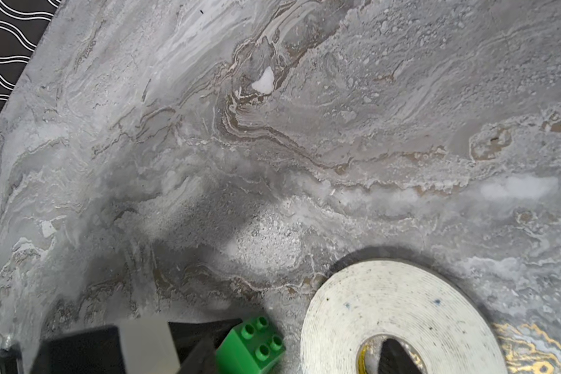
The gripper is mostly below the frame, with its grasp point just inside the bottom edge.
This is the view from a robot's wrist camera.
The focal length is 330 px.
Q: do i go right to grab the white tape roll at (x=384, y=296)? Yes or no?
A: Yes
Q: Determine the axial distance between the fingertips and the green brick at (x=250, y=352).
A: 8 centimeters ahead.
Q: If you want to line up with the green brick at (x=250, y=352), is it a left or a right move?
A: The green brick at (x=250, y=352)? left.
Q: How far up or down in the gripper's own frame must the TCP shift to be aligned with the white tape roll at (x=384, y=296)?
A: Move the gripper 6 centimeters down.
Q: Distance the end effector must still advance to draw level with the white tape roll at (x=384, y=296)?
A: Approximately 8 centimeters.
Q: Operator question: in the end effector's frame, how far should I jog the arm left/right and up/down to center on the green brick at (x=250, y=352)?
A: The gripper should go 3 centimeters left and 11 centimeters down.
